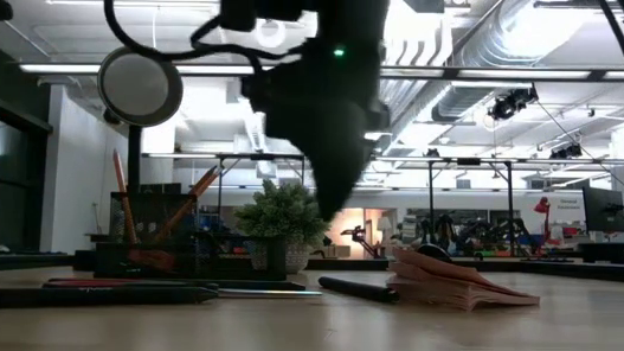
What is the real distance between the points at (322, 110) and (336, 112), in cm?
0.9
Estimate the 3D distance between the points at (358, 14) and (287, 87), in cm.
7.5
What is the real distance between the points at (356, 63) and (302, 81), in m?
0.044
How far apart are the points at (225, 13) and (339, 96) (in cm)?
10.7
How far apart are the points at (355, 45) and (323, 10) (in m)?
0.038
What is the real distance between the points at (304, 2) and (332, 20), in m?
0.025
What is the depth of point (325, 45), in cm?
29.9
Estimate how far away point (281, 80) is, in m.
0.311
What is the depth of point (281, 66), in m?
0.312
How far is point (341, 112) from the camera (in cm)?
24.1
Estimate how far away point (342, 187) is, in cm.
32.3
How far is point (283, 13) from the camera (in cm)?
29.1
